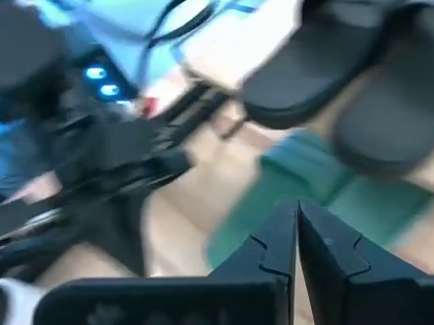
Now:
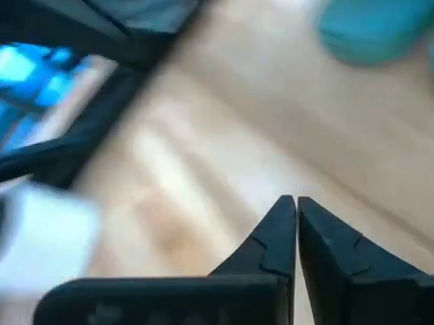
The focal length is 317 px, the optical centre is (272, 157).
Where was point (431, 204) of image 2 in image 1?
hidden
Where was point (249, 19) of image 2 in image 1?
[251, 168]
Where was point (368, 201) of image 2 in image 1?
hidden
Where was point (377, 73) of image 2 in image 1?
hidden
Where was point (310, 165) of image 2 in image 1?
hidden
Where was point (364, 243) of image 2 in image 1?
on the gripper
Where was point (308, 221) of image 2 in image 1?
on the gripper
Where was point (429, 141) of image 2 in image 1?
hidden
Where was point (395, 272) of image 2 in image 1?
on the gripper
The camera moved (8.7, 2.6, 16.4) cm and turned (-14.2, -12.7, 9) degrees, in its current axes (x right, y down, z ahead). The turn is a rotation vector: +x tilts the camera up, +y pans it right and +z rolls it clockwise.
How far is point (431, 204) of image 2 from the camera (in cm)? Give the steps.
Match in image 1: hidden, so can't triangulate
Estimated depth ≈ 16.5 cm
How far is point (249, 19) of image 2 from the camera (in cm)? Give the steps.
Match in image 1: (251, 168)
Lens distortion: small
Without the rotation = (251, 168) rotated by (14.2, 12.7, -9) degrees = (318, 86)
Parallax in x = 318 − 249 = 69 px
Pixels from centre = 318 − 272 = 46 px
Depth = (focal length × move right − pixels from centre × move ahead) ÷ parallax = (317 × 8.7 − 46 × 16.4) ÷ 69 = (2757.9 − 754.4) ÷ 69 = 2003.5 ÷ 69 = 29.0 cm
